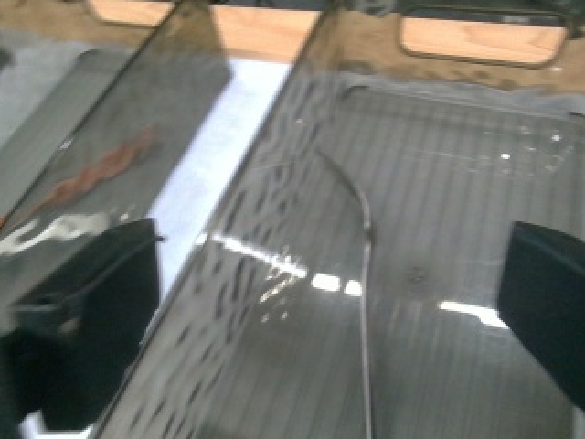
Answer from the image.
### Using depth, how far is the thin metal utensil at 366,313 from the point at 459,264? A rough figure will do. Reply in plain English.
Best guess: 54mm.

### distance camera the point at 459,264
A rough figure will do. Reply in plain English.
Estimated at 201mm.

### What's the z-distance of the thin metal utensil at 366,313 from the camera? A rough figure will do. Reply in plain English.
Somewhere near 195mm.

